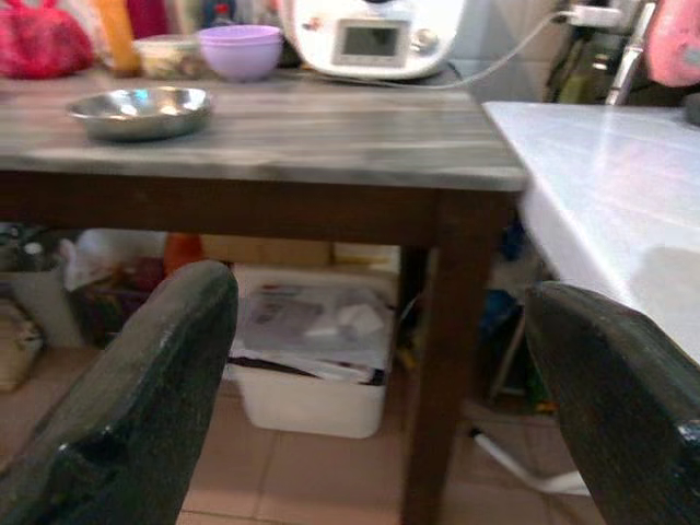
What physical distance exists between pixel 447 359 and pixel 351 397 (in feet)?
1.291

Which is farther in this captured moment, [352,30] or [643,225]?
[352,30]

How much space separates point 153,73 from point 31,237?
662 mm

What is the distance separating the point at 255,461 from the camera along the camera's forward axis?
939 mm

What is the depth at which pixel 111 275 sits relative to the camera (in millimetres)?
1132

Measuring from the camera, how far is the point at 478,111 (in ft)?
1.984

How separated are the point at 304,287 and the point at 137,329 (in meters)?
0.942

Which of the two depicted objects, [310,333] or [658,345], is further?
[310,333]

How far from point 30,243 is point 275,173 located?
1.032 m

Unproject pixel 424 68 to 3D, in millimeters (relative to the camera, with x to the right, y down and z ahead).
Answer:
(118, -310, 716)

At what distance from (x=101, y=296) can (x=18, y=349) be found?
0.717 ft

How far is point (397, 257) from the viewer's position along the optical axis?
1.063 metres

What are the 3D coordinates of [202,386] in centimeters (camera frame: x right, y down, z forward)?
(-2.7, 2.3, 7.8)

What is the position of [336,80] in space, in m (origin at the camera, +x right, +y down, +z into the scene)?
(-0.028, -0.309, 0.764)

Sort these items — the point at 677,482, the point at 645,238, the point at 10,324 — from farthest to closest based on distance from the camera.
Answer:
the point at 10,324
the point at 645,238
the point at 677,482

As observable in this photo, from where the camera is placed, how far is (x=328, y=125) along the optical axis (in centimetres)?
52.6

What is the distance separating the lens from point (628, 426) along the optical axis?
0.066 meters

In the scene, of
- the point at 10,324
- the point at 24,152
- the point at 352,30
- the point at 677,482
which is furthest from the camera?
the point at 10,324

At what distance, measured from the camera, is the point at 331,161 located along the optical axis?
414 millimetres

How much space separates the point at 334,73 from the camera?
740mm

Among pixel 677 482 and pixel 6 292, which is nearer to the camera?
pixel 677 482

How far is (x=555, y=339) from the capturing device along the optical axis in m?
0.089

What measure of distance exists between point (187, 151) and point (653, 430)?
445 mm
